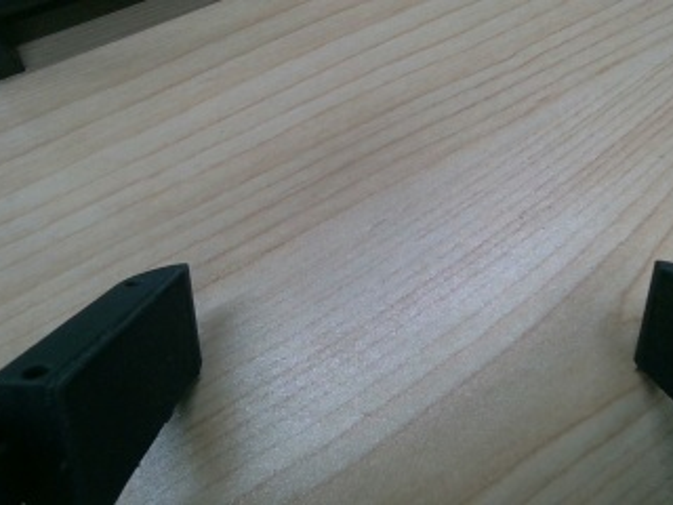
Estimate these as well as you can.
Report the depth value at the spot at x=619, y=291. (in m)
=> About 0.088 m.
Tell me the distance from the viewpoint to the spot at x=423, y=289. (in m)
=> About 0.091 m.
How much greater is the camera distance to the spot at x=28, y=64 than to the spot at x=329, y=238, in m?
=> About 0.028 m.
